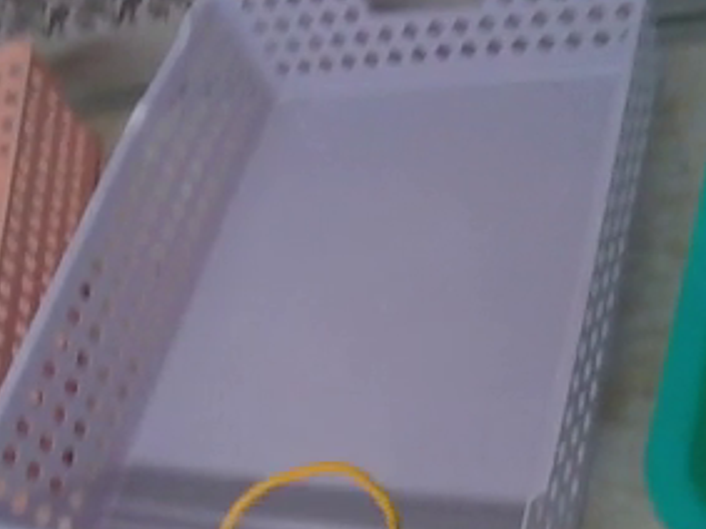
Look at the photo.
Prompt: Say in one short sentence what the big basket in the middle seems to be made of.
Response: The basket seems to be made of plastic.

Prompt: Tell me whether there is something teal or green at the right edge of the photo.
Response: Yes, at the right edge.

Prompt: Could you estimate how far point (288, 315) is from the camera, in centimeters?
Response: ~51.1 cm.

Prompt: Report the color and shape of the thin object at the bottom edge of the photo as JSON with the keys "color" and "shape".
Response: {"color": "yellow-orange", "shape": "curved loop"}

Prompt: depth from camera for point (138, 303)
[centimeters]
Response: ~51.1 cm.

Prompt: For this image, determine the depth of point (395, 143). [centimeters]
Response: ~55.7 cm.

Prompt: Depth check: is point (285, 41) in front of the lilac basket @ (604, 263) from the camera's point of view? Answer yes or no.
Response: No.

